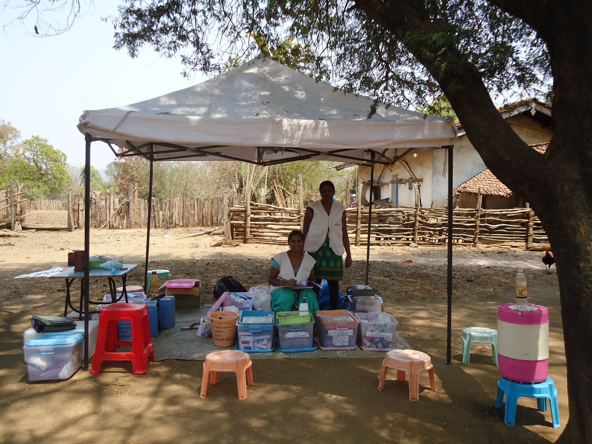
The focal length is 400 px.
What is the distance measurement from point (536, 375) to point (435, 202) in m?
14.4

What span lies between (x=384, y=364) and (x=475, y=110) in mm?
1902

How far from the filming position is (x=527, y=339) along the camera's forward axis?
2.46 m

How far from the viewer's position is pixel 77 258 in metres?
3.63

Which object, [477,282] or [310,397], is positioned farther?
[477,282]

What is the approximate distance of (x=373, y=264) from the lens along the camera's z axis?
31.6 ft

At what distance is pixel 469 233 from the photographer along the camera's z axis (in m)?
13.8

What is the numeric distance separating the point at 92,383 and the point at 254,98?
9.11 feet

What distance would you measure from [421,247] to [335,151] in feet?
30.0

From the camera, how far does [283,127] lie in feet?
10.9

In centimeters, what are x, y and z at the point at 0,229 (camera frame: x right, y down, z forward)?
(-1055, 28, 1411)

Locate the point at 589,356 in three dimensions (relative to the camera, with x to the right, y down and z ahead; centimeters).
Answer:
(143, 66, 193)

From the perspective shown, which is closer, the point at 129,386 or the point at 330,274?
the point at 129,386

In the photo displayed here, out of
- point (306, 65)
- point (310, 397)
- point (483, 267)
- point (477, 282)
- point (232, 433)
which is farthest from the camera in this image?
point (483, 267)

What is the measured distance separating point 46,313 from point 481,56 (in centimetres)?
539

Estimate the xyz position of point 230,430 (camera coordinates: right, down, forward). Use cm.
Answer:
(-40, 128, 243)

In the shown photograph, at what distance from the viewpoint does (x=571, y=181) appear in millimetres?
2008

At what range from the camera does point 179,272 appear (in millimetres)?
7973

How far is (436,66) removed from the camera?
2742 millimetres

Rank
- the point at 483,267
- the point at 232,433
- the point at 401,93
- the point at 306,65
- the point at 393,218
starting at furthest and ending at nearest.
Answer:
the point at 393,218
the point at 483,267
the point at 306,65
the point at 401,93
the point at 232,433

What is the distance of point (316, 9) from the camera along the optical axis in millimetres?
5000

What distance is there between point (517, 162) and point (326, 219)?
2318 mm

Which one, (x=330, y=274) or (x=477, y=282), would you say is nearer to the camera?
(x=330, y=274)
